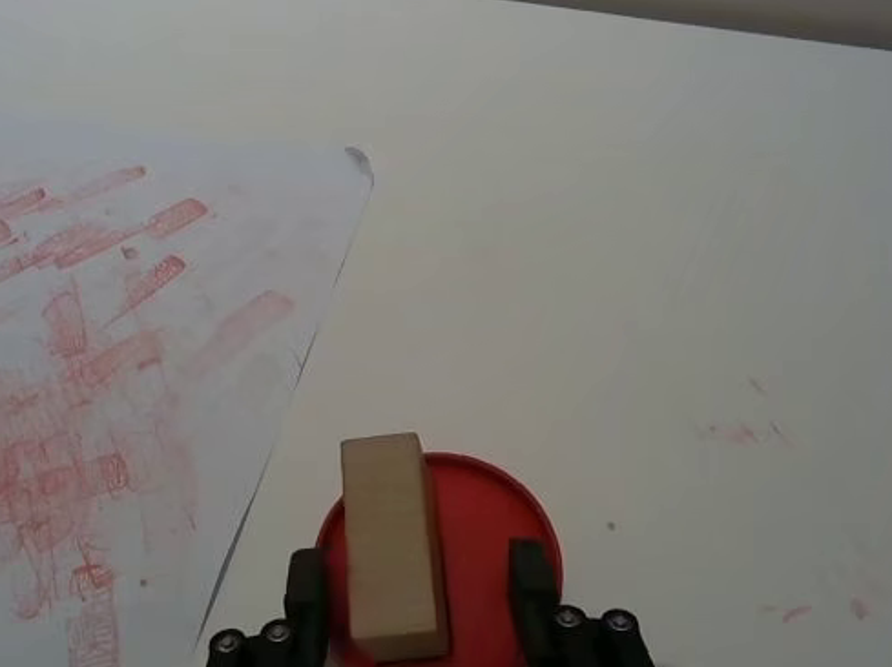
For the stamp, the width is 0.02 meters.
The camera is separated from the tabletop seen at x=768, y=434 by 0.20 meters.
Tip to tip, the stamp measures about 0.05 meters.
